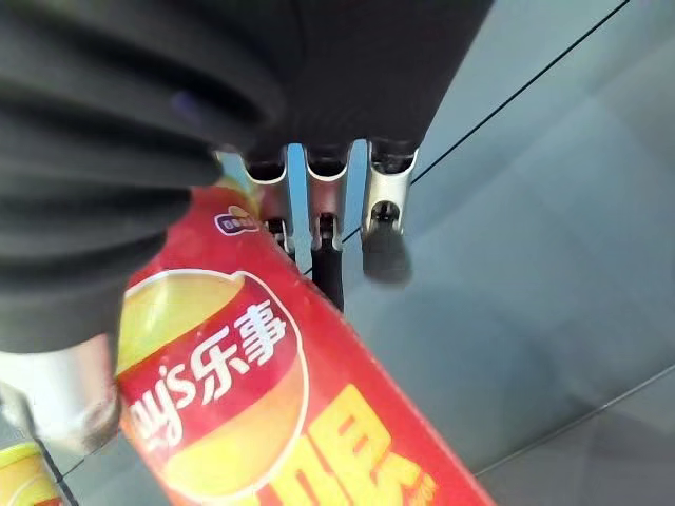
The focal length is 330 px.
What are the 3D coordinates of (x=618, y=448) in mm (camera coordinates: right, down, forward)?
(167, 100, 185)

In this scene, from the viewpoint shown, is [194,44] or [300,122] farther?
[300,122]

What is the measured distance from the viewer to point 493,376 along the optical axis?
0.815 feet

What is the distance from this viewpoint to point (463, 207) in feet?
0.826

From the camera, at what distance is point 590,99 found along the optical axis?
0.720 feet

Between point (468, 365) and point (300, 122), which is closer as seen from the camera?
point (300, 122)

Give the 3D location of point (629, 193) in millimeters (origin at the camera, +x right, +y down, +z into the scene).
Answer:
(199, -50, 214)

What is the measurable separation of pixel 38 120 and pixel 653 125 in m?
0.305

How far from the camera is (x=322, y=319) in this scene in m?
0.090

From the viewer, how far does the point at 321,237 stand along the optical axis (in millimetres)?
131

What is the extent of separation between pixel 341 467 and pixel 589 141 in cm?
26.1

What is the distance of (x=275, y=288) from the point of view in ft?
0.293

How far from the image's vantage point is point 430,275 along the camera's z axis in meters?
0.263

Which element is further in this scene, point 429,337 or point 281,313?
point 429,337

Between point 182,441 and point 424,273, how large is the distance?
22.3 centimetres

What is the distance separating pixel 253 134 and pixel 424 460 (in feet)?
0.278

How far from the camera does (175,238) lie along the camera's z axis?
8.7 cm
